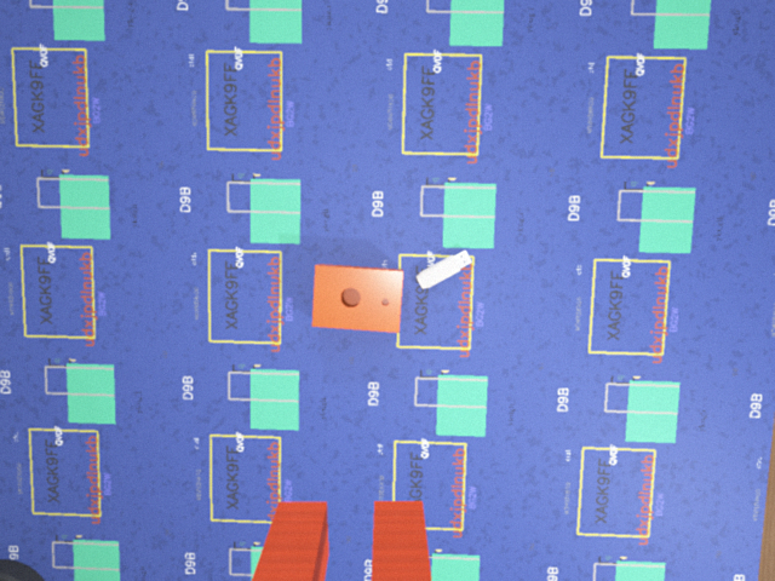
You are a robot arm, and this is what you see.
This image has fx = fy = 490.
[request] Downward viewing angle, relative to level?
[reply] 85 deg
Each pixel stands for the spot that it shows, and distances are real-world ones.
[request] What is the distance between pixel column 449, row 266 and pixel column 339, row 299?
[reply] 99 mm
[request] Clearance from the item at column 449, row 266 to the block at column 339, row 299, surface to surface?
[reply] 12 mm
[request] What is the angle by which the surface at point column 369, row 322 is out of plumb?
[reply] 90 deg
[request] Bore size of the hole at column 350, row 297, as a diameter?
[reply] 17 mm
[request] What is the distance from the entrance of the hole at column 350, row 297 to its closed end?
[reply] 20 mm
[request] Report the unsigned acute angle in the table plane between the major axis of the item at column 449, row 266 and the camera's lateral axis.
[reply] 29 deg
